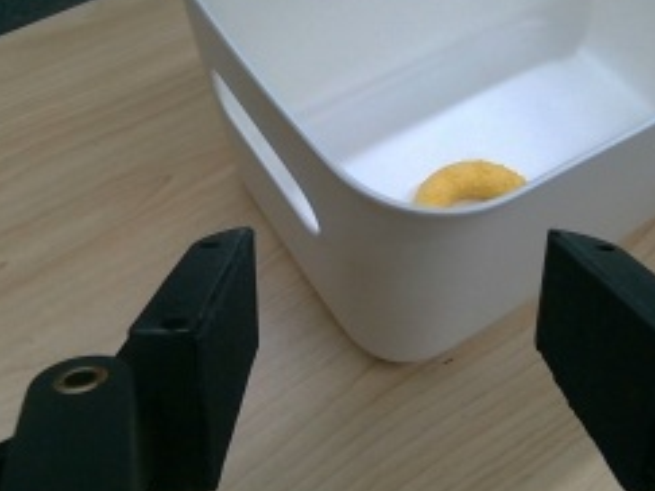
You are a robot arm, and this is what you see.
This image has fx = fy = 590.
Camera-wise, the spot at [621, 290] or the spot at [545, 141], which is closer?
spot at [621, 290]
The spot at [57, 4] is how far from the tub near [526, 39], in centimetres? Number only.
132.3
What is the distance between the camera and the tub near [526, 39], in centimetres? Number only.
37.9
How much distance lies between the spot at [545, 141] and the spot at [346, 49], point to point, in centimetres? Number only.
12.9
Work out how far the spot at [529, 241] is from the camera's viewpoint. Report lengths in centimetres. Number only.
19.6
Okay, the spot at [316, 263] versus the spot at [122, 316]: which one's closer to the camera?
spot at [316, 263]
